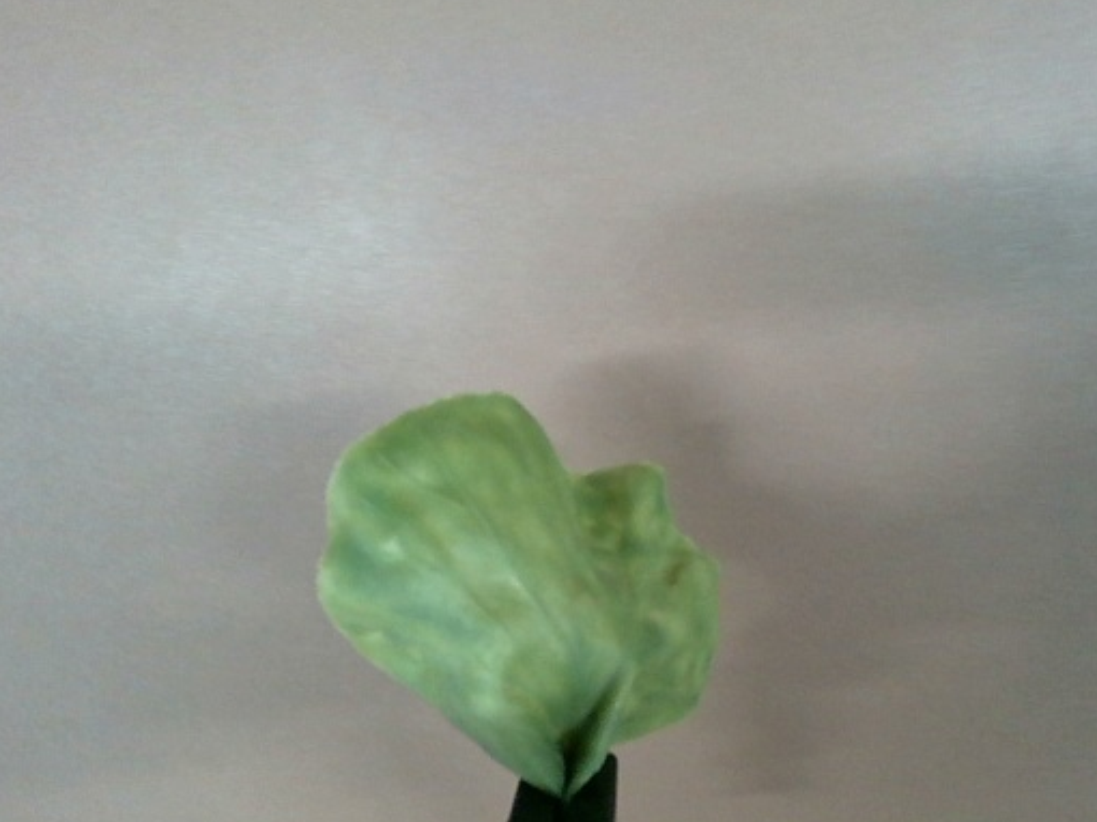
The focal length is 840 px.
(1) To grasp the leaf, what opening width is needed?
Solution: 0.056 m
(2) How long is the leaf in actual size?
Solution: 0.080 m
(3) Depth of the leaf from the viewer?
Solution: 0.136 m
